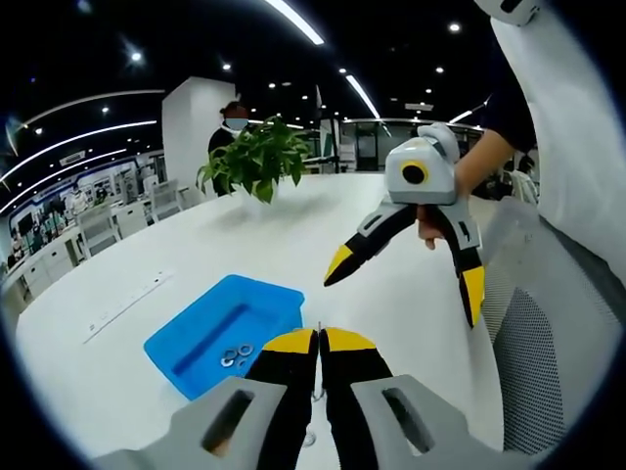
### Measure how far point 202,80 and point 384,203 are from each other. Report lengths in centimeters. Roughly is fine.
379 centimeters.

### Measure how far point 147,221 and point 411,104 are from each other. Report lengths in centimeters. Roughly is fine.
623 centimeters.

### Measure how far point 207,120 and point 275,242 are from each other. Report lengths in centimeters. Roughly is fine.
331 centimeters.

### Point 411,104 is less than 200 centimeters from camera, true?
No.

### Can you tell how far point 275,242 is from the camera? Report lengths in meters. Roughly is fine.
0.50 meters.

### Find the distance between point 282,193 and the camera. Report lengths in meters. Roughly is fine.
1.07 meters.

